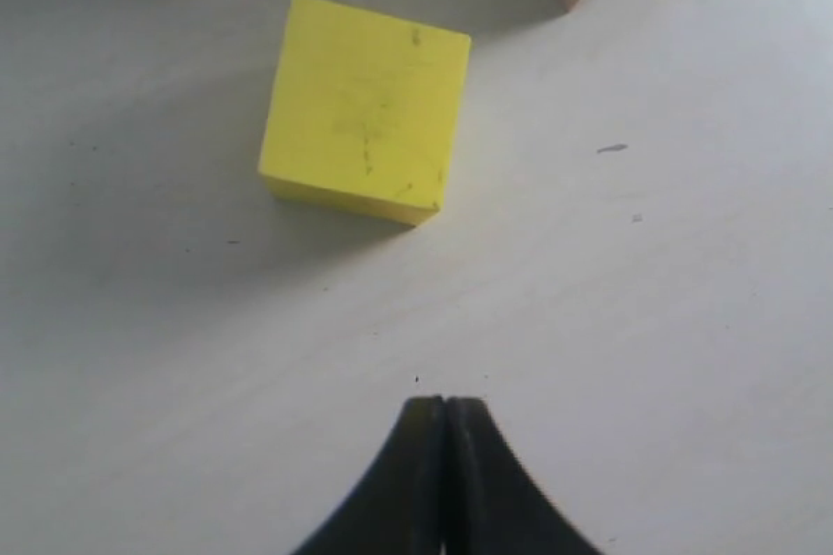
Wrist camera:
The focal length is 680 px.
To line the gripper up with the yellow cube at <366, 109>, it should move 2.7 centimetres left and 4.1 centimetres up.
For the fingertips to be even with the yellow cube at <366, 109>, the arm must advance 13.0 centimetres.
